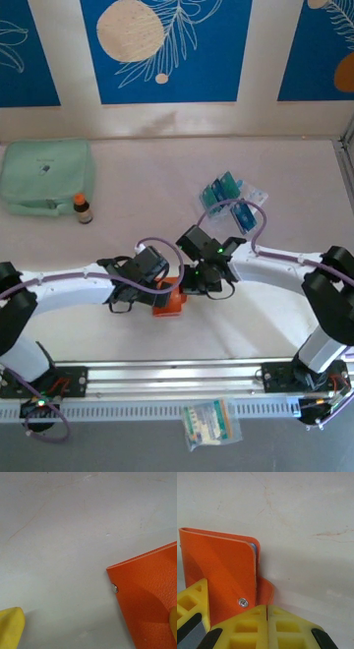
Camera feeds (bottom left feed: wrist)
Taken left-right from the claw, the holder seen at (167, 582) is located 4.5 cm to the right.
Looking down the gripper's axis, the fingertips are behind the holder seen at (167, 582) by 0.7 cm.
